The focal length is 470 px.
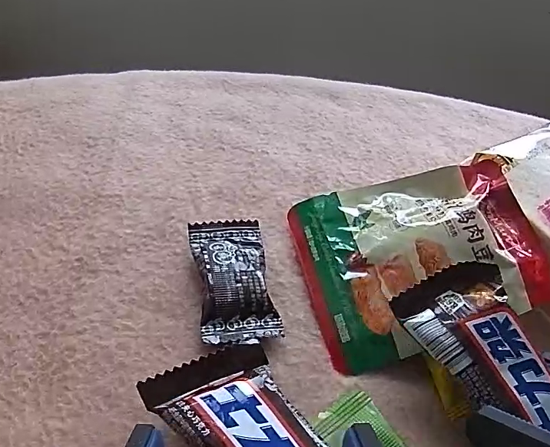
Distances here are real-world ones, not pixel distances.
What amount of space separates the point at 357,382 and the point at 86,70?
2.284 feet

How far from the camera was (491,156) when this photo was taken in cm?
20.4

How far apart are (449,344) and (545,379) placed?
0.118 feet

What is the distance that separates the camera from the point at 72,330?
0.148 m

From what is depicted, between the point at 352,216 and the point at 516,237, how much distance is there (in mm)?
69

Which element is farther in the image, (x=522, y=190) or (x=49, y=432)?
(x=522, y=190)

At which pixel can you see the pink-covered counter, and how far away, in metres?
(78,203), 0.190 metres

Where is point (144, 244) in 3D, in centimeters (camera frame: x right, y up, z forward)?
(-5.1, -0.7, 18.0)

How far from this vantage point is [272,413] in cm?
12.3

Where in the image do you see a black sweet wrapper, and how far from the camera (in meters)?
[236,283], 0.163 meters

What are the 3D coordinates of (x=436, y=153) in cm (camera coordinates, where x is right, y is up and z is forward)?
(9.2, 4.2, 25.8)

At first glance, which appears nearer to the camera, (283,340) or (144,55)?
(283,340)

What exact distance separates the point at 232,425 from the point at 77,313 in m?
0.072

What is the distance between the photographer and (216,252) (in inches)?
6.80

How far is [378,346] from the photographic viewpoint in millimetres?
159

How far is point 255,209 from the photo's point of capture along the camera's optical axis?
20.3cm

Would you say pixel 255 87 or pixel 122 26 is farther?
pixel 122 26

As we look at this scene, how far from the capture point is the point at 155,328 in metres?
0.155

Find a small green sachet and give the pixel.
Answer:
(380, 434)

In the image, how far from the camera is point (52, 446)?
0.390 ft
